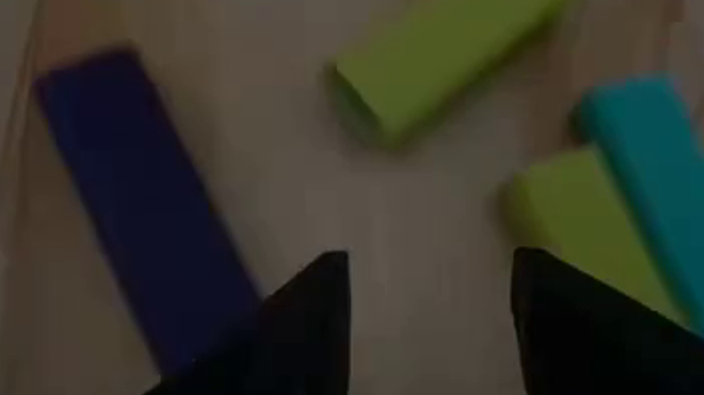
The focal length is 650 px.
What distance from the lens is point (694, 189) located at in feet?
0.502

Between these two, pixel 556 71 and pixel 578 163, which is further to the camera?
pixel 556 71

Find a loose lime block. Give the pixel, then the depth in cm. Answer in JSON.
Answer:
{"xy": [454, 31], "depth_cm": 16.1}

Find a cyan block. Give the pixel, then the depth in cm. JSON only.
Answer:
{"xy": [690, 217], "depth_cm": 15.0}

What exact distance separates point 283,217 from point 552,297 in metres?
0.084

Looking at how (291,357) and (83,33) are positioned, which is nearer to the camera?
(291,357)

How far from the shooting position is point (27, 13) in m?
0.167

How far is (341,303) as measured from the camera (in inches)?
3.49

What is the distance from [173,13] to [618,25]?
12.7 centimetres

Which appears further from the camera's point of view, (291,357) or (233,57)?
(233,57)

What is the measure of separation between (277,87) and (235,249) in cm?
4.8

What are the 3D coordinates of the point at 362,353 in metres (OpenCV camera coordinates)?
(0.002, 0.035, 0.148)

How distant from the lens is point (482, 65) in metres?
0.163

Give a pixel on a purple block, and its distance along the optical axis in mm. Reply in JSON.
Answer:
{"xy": [137, 207], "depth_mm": 141}

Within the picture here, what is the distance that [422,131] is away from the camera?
16.8 cm

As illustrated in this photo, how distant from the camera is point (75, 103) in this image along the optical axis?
14.7 centimetres

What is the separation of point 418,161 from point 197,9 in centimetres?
7.2

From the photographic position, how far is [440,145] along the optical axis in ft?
0.548

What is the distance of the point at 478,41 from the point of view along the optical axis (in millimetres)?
161

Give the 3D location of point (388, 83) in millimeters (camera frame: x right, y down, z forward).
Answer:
(9, -27, 154)
